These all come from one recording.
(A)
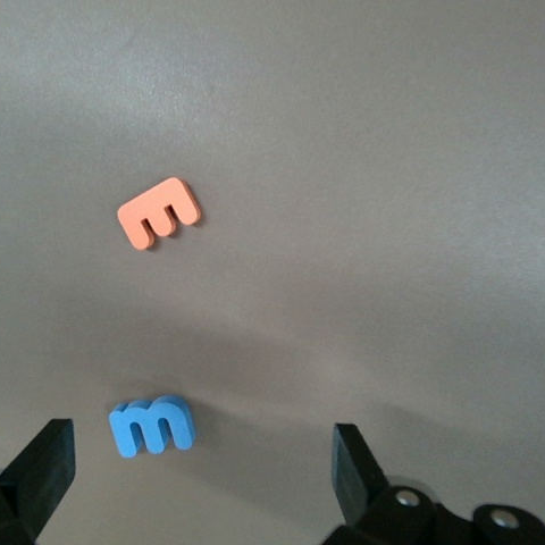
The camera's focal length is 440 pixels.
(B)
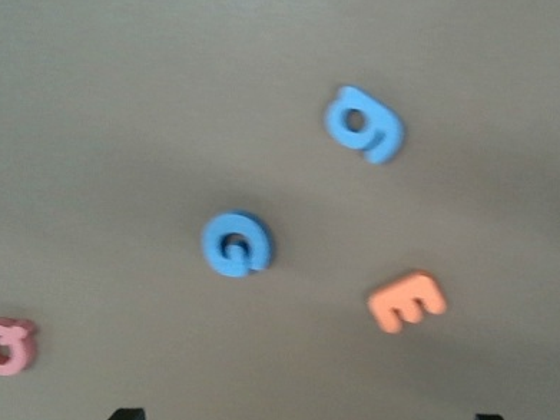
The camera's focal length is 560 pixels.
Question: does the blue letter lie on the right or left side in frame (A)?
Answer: Left.

